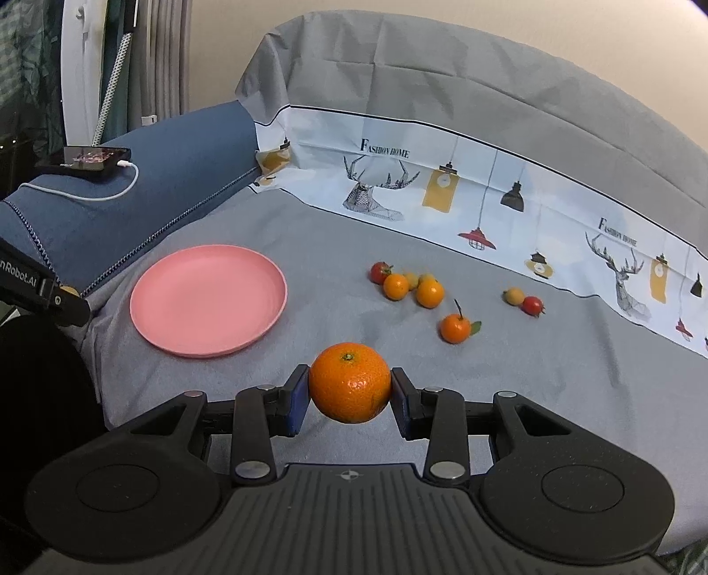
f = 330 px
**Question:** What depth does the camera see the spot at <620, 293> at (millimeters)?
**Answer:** It's 538 mm away.

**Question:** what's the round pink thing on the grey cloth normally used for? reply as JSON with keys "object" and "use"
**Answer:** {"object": "plate", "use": "holding or serving food"}

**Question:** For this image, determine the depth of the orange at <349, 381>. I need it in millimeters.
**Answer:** I'd estimate 123 mm.

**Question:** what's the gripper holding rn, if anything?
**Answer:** an orange citrus fruit

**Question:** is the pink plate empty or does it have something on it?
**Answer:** empty

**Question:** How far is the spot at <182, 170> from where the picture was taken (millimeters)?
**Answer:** That's 451 mm.

